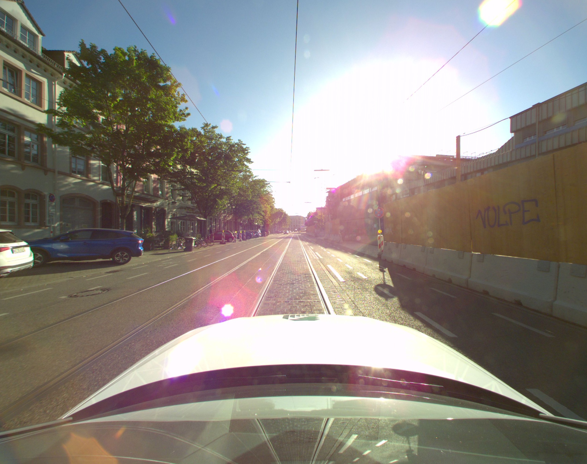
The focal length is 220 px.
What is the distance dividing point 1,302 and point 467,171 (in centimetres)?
4597

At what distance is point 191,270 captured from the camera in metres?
8.17

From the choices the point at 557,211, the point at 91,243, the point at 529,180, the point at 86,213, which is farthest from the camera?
the point at 86,213

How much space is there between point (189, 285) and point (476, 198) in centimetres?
805

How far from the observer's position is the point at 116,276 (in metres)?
7.71

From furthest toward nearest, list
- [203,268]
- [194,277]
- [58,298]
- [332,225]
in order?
[332,225]
[203,268]
[194,277]
[58,298]

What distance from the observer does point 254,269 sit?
28.0ft

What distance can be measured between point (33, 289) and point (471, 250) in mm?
12298

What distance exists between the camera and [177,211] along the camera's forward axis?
2661cm

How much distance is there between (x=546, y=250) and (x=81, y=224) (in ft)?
73.1

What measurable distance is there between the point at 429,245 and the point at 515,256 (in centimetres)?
317

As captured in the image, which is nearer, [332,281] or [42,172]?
[332,281]

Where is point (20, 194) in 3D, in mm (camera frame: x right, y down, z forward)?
(-14491, -1851, 11483)

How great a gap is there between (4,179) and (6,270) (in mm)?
8830

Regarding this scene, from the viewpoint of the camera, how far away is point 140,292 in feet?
17.7

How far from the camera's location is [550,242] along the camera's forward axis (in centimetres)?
421

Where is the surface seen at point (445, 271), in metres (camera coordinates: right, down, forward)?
(4.74, 1.28, 7.02)

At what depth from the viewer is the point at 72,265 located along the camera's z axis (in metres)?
9.40

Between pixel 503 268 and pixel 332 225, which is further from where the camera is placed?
pixel 332 225

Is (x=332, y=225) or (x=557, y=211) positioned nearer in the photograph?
(x=557, y=211)

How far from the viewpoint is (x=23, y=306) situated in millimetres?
4649

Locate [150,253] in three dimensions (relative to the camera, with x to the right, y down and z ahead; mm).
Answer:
(-9763, 1488, 14623)

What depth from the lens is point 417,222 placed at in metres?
8.86
